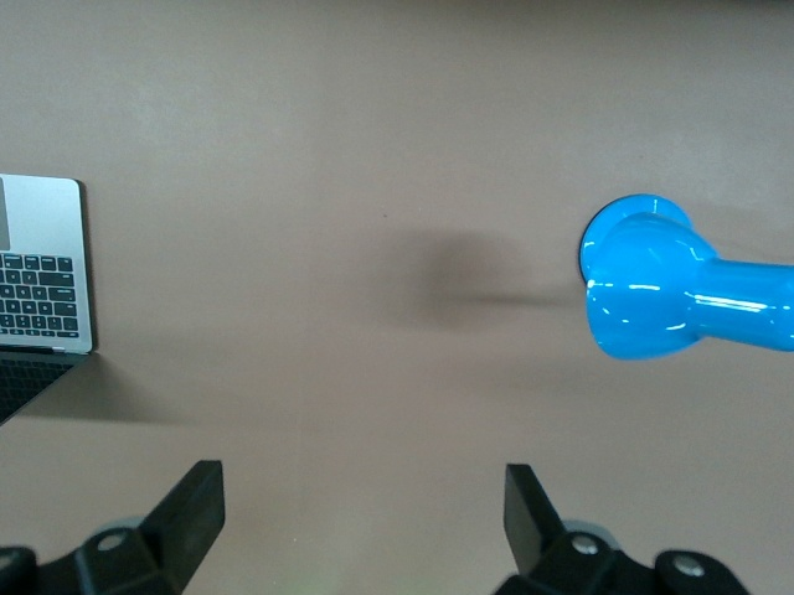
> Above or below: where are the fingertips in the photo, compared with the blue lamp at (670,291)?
In the photo, the fingertips are below the blue lamp at (670,291).
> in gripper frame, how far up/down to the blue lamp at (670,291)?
The gripper should go 4.5 centimeters up.
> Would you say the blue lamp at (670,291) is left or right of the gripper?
For the blue lamp at (670,291), it's right.
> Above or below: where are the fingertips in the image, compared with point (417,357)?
The fingertips appear below point (417,357) in the image.
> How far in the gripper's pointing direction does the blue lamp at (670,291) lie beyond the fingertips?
Around 17.4 centimeters to go.
